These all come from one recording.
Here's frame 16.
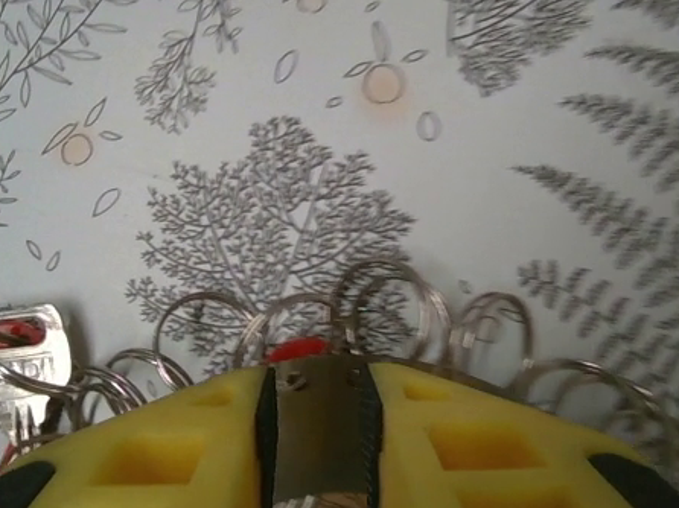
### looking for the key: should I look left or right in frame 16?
Left

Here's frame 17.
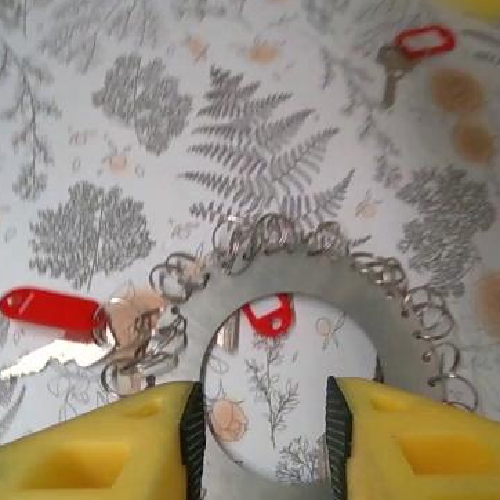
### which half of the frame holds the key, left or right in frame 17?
Right

